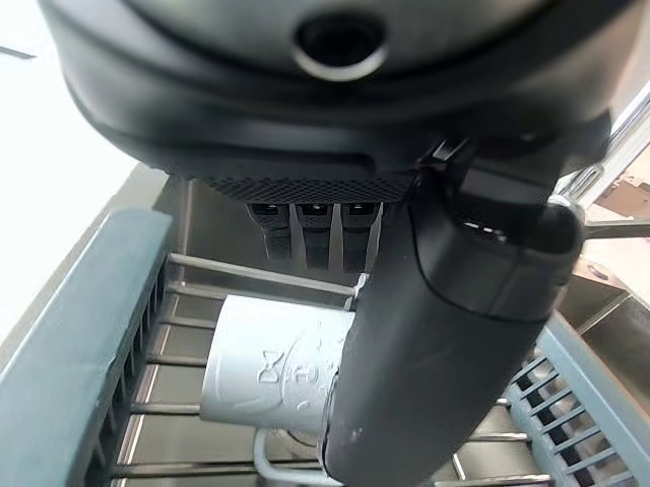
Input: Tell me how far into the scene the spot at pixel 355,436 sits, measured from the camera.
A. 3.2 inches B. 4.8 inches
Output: A. 3.2 inches
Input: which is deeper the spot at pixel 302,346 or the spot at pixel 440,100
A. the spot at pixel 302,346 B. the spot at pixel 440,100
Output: A. the spot at pixel 302,346
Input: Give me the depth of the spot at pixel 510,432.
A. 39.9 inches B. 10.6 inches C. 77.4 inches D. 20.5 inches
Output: B. 10.6 inches
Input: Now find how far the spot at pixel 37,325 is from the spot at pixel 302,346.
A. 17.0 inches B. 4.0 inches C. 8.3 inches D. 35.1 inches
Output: B. 4.0 inches
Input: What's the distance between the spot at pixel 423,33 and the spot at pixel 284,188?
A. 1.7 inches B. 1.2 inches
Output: A. 1.7 inches
